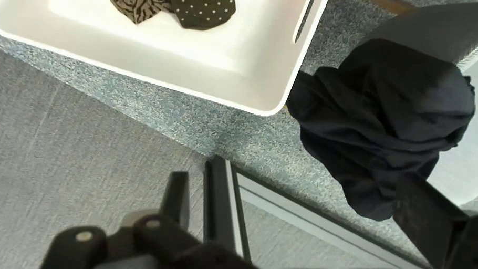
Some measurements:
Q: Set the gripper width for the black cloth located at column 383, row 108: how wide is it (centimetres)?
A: 21.5 centimetres
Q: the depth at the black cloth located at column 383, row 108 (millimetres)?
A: 514 millimetres
